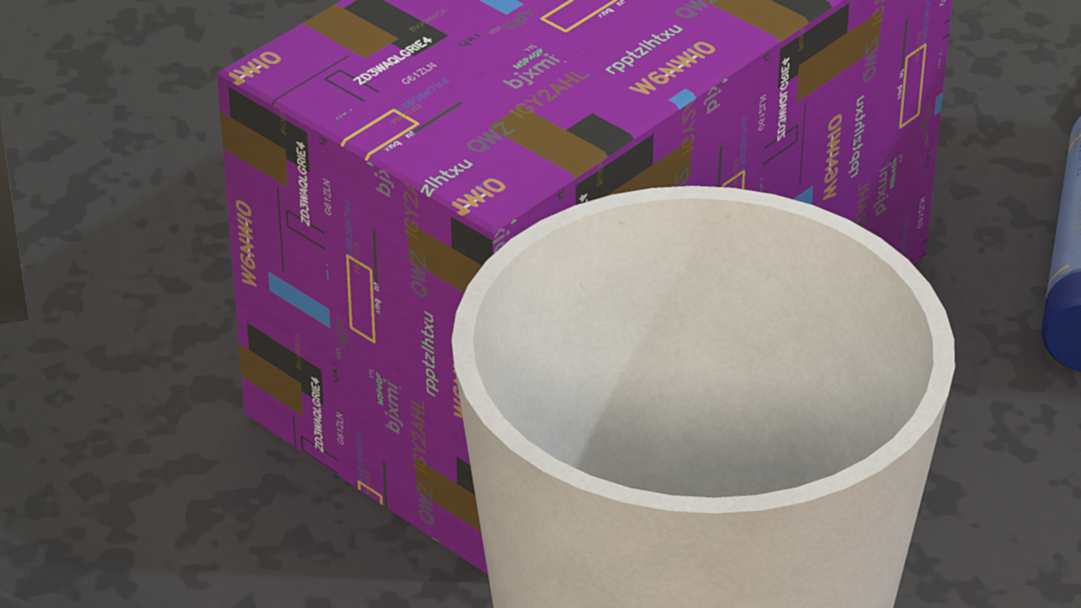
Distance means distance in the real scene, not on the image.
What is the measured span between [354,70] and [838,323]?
0.109 meters

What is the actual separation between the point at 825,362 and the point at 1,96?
252 mm

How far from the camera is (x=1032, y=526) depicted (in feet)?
1.835

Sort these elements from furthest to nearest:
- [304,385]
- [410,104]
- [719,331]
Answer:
[304,385]
[410,104]
[719,331]

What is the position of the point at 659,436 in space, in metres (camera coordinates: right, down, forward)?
(0.019, 0.021, 0.490)

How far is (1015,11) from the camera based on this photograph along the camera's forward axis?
686 mm

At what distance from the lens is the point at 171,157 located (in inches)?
25.36

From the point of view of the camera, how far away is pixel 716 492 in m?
0.496

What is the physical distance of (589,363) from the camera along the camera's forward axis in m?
0.477

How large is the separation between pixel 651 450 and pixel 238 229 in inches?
3.94

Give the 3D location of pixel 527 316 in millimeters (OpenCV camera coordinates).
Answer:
(-2, 2, 463)

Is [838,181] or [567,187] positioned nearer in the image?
[567,187]

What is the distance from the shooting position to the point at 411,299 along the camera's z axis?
523mm

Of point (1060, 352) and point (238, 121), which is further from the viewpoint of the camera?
point (1060, 352)

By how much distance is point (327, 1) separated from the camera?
2.259 feet

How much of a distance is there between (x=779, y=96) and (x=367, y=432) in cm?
9.5

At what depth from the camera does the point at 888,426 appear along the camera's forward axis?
0.462 m
